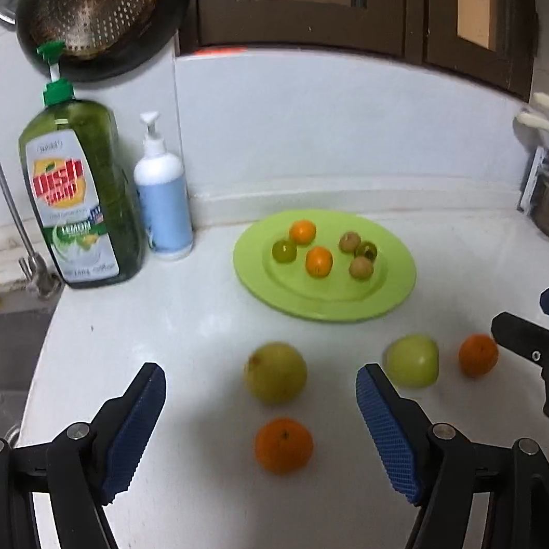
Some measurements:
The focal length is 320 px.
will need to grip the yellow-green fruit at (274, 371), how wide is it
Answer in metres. My estimate is 0.047 metres.
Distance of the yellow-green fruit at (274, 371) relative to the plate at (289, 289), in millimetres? It comes to 136 millimetres.
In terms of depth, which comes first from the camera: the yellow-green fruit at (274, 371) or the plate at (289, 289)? Looks like the yellow-green fruit.
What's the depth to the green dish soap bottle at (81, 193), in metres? Maybe 0.280 metres.
